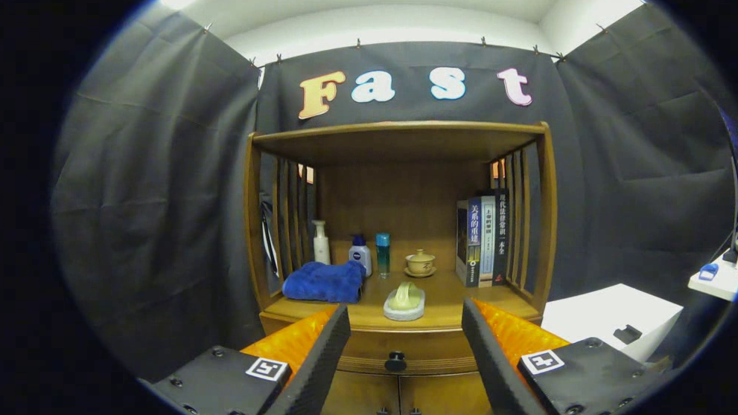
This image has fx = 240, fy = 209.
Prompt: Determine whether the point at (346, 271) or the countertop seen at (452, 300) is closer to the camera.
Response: It looks like the countertop seen at (452, 300) is nearer.

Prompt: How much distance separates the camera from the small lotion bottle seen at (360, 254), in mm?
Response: 697 millimeters, roughly.

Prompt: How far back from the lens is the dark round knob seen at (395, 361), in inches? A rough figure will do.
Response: Roughly 13 inches.

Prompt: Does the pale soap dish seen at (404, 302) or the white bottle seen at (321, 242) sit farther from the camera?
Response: Farther: the white bottle

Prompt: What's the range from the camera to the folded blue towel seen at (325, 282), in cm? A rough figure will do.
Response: 50 centimeters.

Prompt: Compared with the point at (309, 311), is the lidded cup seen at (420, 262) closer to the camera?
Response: nope

